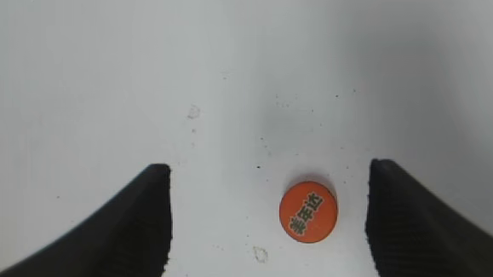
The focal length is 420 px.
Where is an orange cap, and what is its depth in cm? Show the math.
Position in the image: (307, 205)
Edges: (287, 191), (329, 233)
Apparent size = √((329 - 287)² + (233 - 191)²) = 59 px
Real size ≈ 2.7 cm
Distance from the camera = focal length · real size / apparent size = 420 · 2.7 / 59 = 19.2 cm
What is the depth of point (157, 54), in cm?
24.3
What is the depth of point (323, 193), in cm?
19.8
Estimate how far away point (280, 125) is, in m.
0.221
